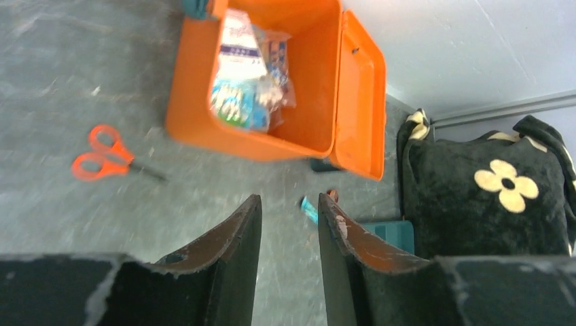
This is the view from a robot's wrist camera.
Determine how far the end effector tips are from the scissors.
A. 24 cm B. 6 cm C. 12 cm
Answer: A
